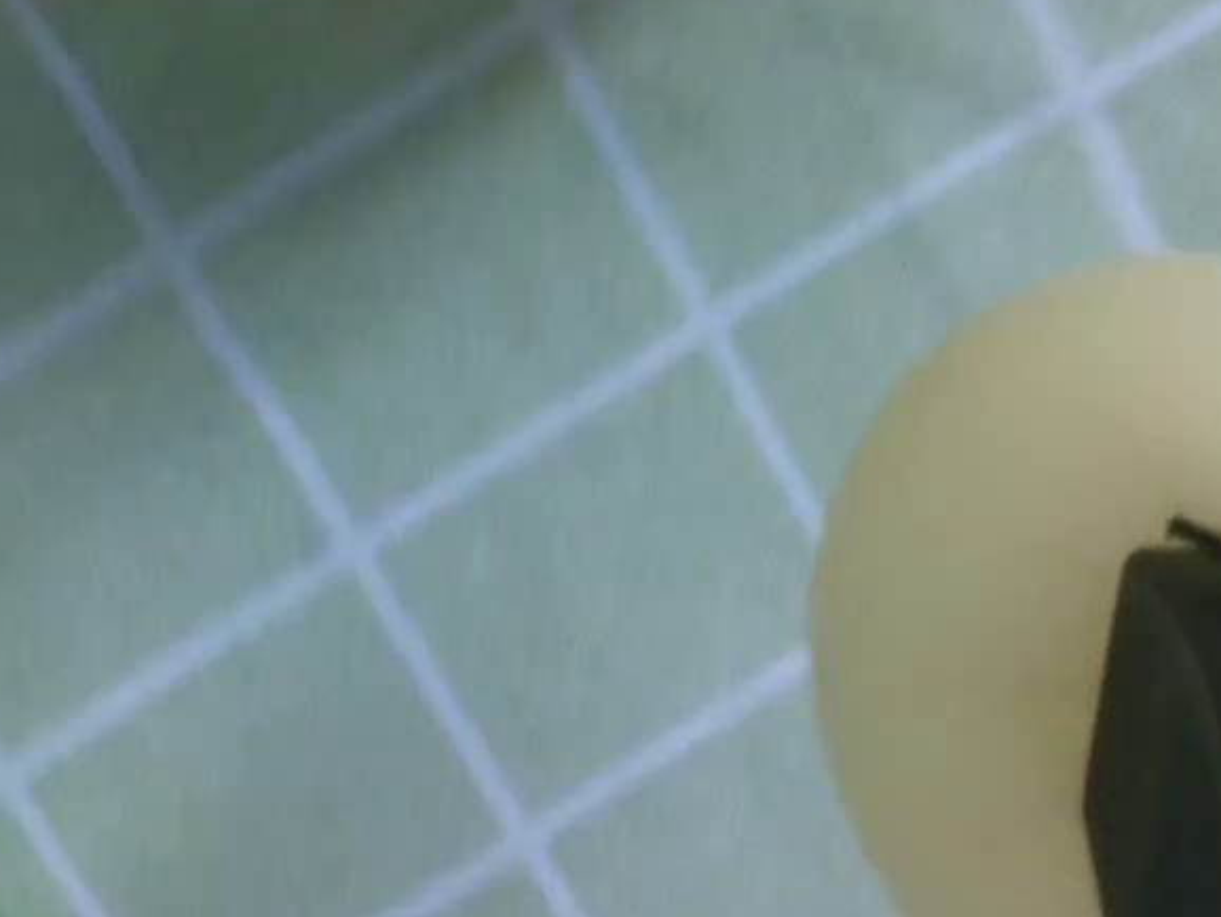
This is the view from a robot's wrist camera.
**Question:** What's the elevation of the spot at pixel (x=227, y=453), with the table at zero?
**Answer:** roughly 0.0 cm

